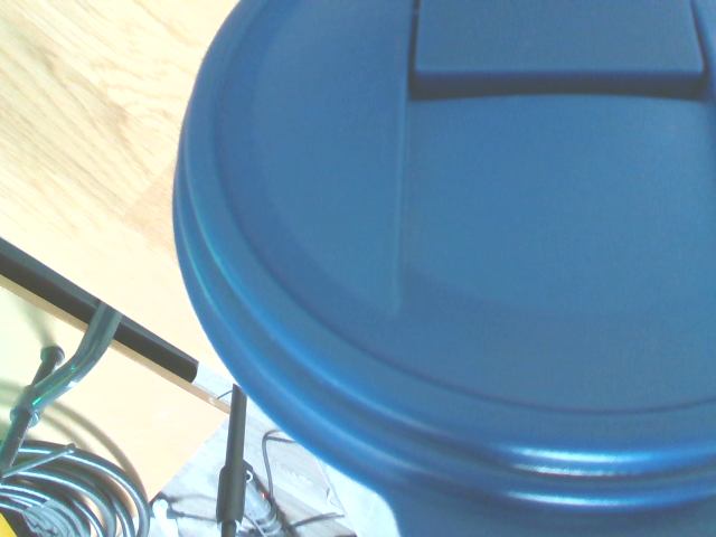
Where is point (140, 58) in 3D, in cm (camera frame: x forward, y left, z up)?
(32.0, 10.2, 9.5)

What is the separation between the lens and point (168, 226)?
35.7 centimetres

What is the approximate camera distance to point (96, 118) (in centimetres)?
33.1

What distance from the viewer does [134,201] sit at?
352 millimetres

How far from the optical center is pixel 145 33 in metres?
0.315

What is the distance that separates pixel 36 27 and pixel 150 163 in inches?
3.07

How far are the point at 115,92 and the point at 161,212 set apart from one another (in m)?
0.063

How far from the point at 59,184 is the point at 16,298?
136 mm

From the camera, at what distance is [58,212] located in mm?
353

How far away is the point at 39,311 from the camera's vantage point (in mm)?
453

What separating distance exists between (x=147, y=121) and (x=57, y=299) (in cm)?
18.7

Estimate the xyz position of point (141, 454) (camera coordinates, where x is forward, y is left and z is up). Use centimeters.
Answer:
(57.5, 18.3, -16.2)

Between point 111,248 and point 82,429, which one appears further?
point 82,429

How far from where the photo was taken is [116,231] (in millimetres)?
359

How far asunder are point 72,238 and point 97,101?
3.05 inches

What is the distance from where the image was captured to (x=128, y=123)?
33.4 cm

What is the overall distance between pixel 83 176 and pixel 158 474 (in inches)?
13.15

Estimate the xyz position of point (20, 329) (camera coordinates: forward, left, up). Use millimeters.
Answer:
(466, 230, -46)

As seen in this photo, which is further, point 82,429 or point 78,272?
point 82,429

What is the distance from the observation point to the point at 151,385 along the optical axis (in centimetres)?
52.3

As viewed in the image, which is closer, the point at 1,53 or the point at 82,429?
the point at 1,53
